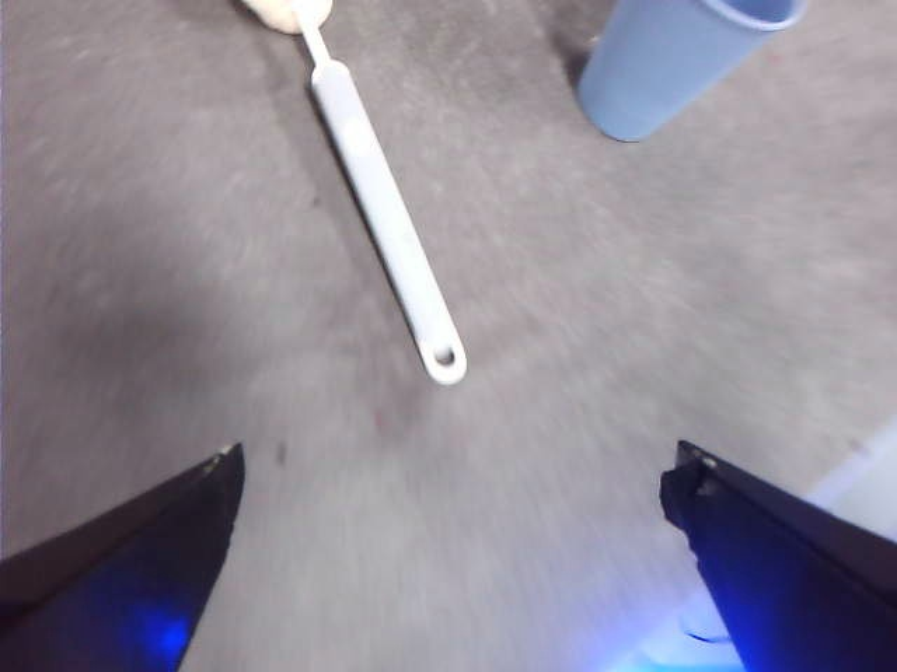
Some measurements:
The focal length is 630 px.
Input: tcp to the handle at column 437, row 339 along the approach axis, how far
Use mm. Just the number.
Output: 157
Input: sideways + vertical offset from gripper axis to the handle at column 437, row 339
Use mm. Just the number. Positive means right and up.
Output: [-10, -31]
